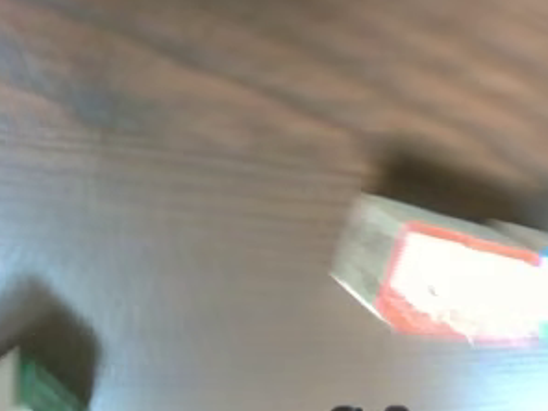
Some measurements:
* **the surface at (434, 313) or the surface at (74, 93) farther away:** the surface at (434, 313)
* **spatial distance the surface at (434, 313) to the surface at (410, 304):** 11 mm
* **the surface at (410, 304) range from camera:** 170 mm
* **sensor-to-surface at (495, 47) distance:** 189 mm
